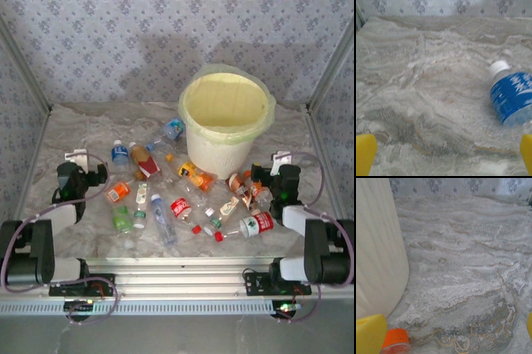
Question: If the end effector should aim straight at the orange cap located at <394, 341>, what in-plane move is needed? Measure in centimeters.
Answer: 6.2 centimeters left, then 5.8 centimeters down

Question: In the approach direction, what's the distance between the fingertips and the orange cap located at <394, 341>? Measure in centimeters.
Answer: 2.8 centimeters

